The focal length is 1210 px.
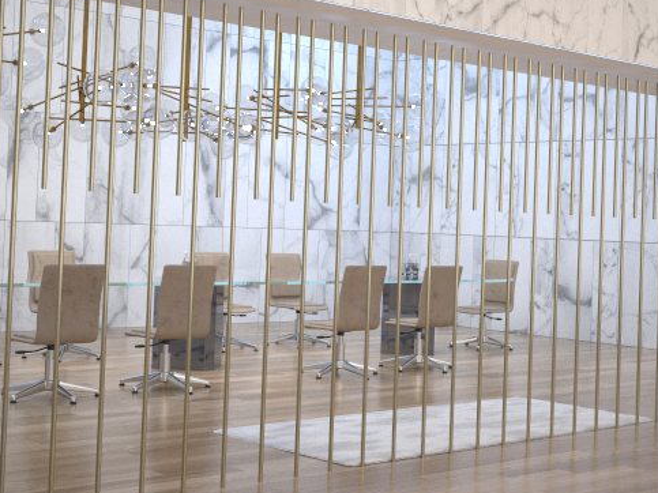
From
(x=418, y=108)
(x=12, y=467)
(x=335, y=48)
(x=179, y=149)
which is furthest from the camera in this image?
(x=335, y=48)

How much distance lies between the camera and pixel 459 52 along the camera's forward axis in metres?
7.81

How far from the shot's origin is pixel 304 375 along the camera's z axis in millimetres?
10774

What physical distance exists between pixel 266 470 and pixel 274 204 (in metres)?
9.69

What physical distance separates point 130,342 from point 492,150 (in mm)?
5796

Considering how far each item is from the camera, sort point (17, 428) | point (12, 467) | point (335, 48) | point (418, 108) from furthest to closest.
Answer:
point (335, 48)
point (418, 108)
point (17, 428)
point (12, 467)

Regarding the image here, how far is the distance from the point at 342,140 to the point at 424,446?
1.89m

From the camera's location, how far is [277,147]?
16165 mm

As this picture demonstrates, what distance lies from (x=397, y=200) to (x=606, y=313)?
3.99 meters

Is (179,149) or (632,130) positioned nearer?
(179,149)

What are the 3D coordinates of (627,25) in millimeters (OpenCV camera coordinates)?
(1976, -1466, 7883)

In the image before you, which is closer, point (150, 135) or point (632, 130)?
point (150, 135)

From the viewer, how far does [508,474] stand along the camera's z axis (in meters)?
6.74

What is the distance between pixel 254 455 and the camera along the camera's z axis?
23.2 feet

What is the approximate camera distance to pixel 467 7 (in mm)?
6869

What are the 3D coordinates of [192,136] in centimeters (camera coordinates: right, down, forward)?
(-116, -94, 1033)

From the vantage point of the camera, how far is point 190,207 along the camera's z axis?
50.2 feet

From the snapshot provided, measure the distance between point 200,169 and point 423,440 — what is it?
28.8 ft

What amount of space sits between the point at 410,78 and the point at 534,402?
28.6 feet

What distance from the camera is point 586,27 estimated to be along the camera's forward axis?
7.60 meters

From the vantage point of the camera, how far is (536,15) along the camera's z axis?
7.27 meters

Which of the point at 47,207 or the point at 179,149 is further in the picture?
the point at 47,207

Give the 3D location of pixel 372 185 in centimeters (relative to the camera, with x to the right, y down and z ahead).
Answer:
(25, -34, 680)
